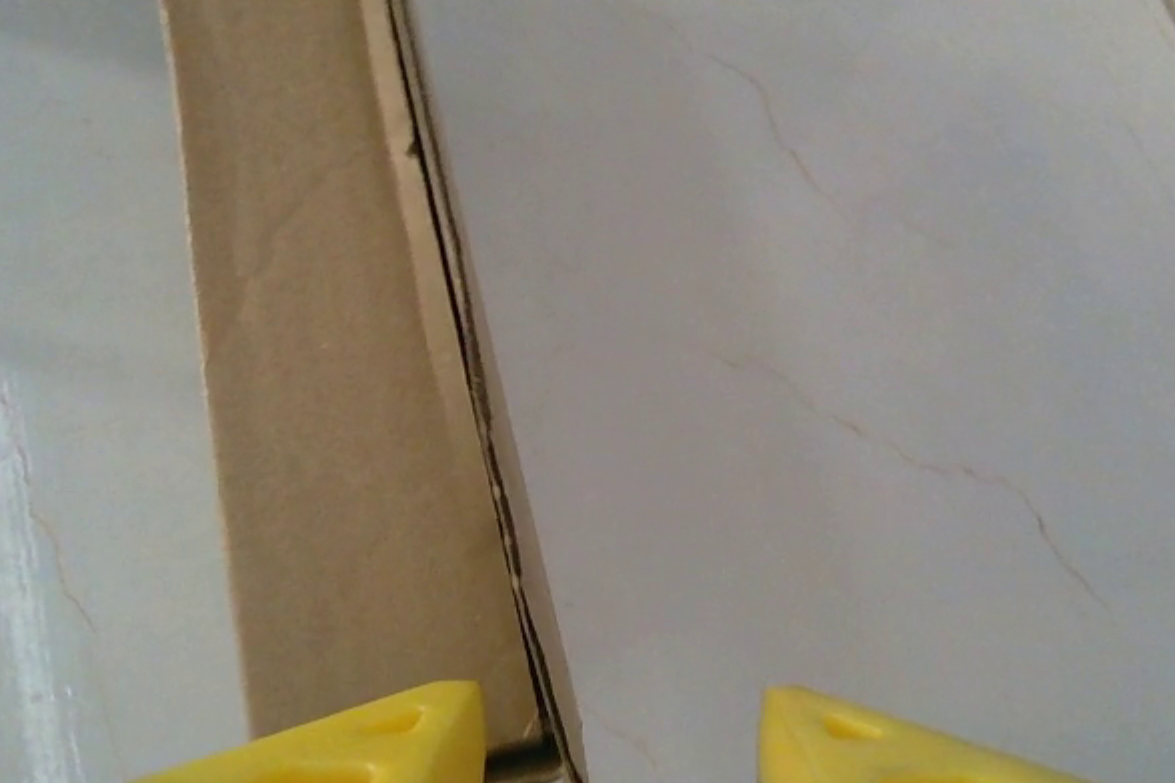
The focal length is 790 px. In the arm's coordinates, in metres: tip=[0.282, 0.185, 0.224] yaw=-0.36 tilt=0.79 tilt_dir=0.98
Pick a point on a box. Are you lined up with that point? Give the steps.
Box: pixel (387, 573)
Where the gripper would land if lowered vertically: (563, 705)
Offset right in the picture ≈ -0.032 m
Offset up in the picture ≈ 0.022 m
Picture right, in the arm's axes = (cos(yaw), sin(yaw)) = (cos(-0.36), sin(-0.36)) = (0.936, -0.352)
Picture up, in the arm's axes = (-sin(yaw), cos(yaw)) = (0.352, 0.936)
Move = offset right × picture right + offset up × picture up = -0.032 × (0.936, -0.352) + 0.022 × (0.352, 0.936) = (-0.022, 0.032) m
Goal = tip + move = (0.282, 0.185) + (-0.022, 0.032) = (0.260, 0.217) m
Length of the move = √((-0.022)² + 0.032²) = 0.039 m
Lined up (within 0.02 m)? 0.039 ≥ 0.02, so no
